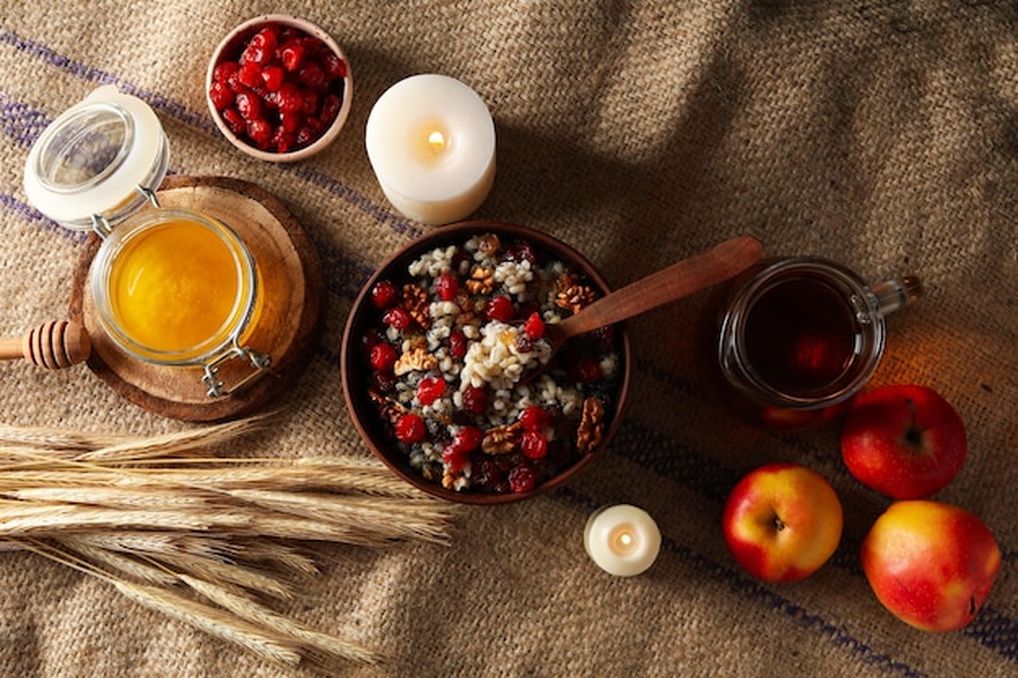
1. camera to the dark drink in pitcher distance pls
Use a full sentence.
The estimated depth of the dark drink in pitcher from the camera is 82.2 centimetres.
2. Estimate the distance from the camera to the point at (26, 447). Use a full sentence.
Measured from the camera, the point at (26, 447) is 84.8 centimetres away.
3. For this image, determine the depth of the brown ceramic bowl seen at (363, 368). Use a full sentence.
The brown ceramic bowl seen at (363, 368) is at a depth of 83.5 centimetres.
